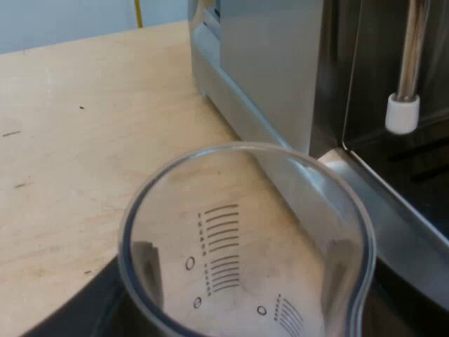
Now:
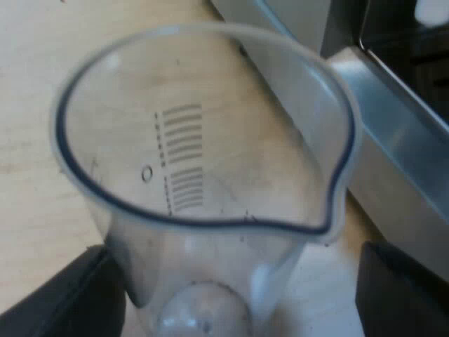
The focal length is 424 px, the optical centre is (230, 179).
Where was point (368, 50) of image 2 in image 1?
[351, 150]
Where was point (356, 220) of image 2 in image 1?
hidden
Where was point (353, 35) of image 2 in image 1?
[337, 138]
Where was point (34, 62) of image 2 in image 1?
[59, 169]
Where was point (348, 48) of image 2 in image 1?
[333, 150]
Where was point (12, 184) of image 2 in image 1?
[43, 288]
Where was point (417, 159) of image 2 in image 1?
[399, 252]
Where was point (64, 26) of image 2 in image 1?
[85, 132]
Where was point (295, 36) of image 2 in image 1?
[286, 141]
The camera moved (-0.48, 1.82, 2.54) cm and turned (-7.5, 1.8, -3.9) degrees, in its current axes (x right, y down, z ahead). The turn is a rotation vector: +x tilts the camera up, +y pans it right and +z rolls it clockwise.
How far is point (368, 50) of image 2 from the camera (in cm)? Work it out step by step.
Same point in image 1: (351, 150)
Lens distortion: small
With the camera's turn undone = (351, 150) rotated by (7.5, -1.8, 3.9) degrees = (342, 102)
Shift in y = 102 - 50 = 52 px
Pixels from centre = 102 - 179 = -77 px
Depth = (focal length × move down - pixels from centre × move ahead) / shift = (424 × 1.82 - (-77) × 2.54) / 52 = (771.68 - (-195.58)) / 52 = 967.26 / 52 = 18.6 cm
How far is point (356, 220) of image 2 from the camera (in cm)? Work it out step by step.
Same point in image 1: hidden, so can't triangulate
Estimated depth ≈ 19.9 cm
